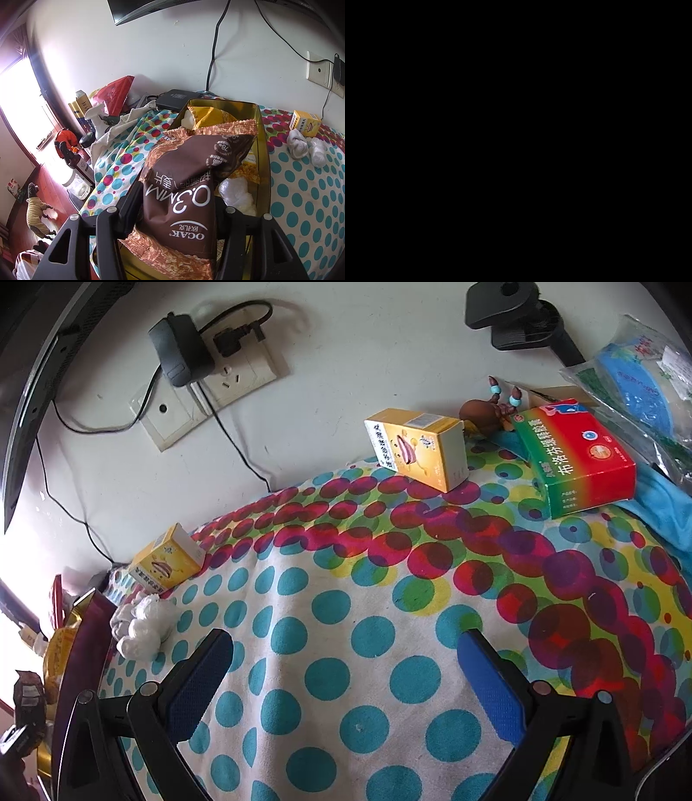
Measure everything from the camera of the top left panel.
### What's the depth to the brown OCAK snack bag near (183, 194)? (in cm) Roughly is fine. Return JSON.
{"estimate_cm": 8}

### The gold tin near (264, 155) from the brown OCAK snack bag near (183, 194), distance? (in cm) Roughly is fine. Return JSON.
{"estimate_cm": 14}

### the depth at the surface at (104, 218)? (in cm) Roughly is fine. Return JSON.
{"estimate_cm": 6}

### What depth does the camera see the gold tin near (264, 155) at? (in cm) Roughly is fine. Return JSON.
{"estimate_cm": 15}

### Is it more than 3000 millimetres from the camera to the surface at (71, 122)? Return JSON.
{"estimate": false}

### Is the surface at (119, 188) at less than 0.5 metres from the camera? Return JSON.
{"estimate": true}

